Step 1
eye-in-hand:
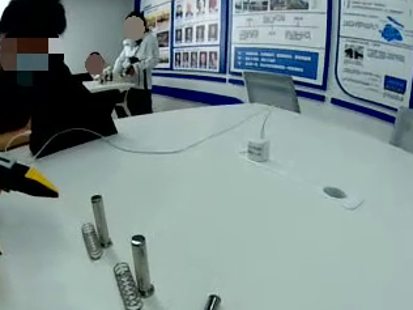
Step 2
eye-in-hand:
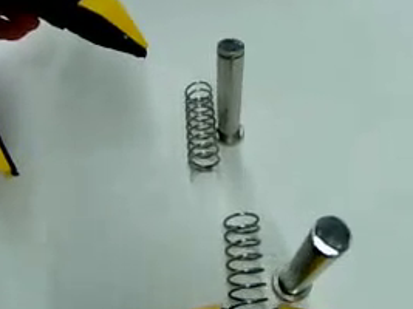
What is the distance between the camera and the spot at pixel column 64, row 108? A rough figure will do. About 0.2 metres.
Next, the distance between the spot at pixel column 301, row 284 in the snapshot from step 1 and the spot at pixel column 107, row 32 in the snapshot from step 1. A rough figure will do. approx 4.7 metres
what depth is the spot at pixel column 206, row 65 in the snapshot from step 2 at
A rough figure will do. Maybe 0.2 metres.
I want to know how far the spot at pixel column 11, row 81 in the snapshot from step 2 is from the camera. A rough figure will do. It's about 0.2 metres away.
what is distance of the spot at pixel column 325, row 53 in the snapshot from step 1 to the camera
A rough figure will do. It's roughly 2.0 metres from the lens.
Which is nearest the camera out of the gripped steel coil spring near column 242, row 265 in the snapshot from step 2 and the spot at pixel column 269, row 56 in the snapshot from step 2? Pretty sure it's the gripped steel coil spring near column 242, row 265 in the snapshot from step 2.
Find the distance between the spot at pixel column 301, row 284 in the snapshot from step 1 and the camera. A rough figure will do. Looks like 0.2 metres.
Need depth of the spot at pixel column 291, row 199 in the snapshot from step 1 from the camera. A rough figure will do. It's 0.4 metres away.
